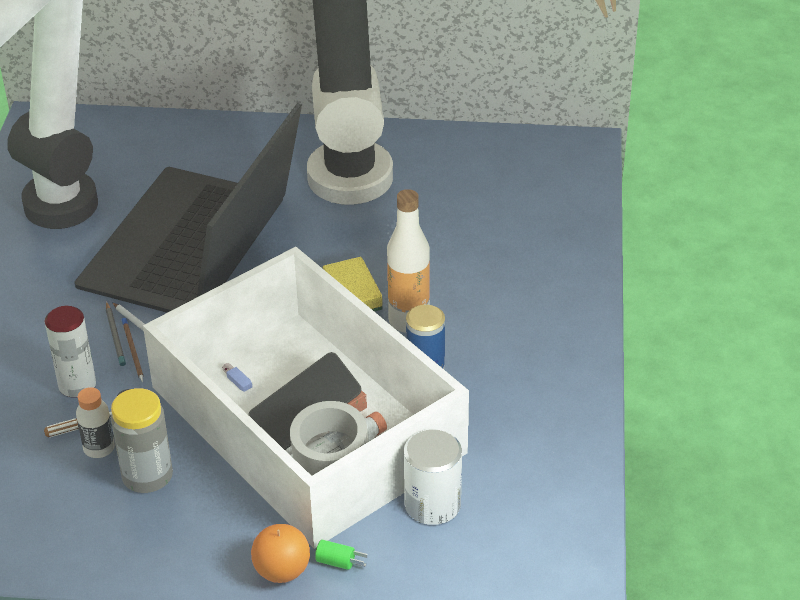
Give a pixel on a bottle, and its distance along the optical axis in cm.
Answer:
(407,262), 234.8 cm

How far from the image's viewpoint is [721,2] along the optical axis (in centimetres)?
447.6

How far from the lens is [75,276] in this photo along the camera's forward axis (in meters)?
2.54

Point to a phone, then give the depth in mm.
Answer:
(304, 394), 2272 mm

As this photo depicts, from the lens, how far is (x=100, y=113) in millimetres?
2854

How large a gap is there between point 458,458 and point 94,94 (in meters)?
1.11

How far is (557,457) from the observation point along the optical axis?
2.25m

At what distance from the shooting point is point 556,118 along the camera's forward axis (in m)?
2.80

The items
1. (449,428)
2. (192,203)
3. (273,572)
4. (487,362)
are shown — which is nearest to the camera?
(273,572)

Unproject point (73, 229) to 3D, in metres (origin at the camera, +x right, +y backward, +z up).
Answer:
(-0.513, -2.624, 0.111)

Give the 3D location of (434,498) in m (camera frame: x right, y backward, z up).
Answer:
(0.044, -2.127, -0.253)

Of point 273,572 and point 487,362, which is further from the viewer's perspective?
point 487,362

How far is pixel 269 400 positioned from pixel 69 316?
0.30 meters

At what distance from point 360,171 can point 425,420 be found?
626 mm

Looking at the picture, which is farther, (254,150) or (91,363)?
(254,150)

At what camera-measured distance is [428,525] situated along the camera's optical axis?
2.17 meters

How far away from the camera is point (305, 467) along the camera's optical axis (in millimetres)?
2154

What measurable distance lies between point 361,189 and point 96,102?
1.775 feet

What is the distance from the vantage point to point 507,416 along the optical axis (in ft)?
7.58
